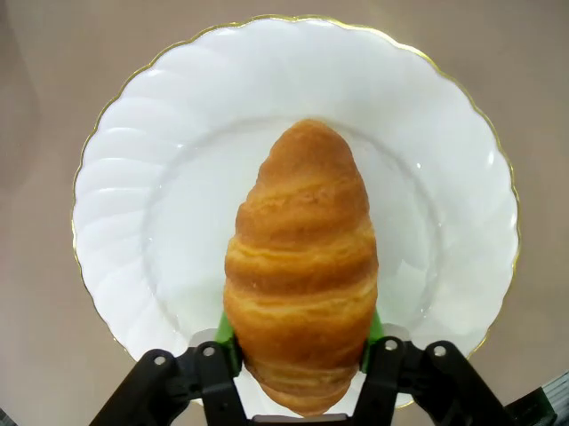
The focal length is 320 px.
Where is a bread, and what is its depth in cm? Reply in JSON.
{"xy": [300, 290], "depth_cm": 10.7}
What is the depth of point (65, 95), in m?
0.131
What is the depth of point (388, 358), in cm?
9.8
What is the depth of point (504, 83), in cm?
11.0
